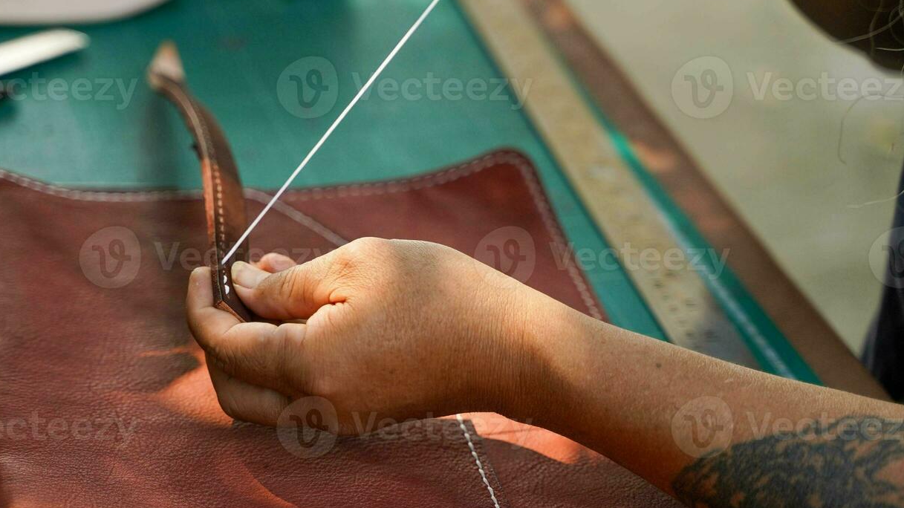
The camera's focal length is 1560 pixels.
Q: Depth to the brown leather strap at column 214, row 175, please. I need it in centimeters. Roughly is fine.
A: 67 centimeters
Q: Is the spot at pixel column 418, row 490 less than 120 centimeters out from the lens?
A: Yes
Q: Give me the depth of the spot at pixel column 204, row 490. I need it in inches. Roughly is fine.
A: 24 inches
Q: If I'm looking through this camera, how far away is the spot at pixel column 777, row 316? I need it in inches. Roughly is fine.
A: 30 inches
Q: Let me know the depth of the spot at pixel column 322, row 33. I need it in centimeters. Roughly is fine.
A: 91 centimeters
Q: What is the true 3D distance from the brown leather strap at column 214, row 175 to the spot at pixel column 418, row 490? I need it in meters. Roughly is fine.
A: 0.16 meters
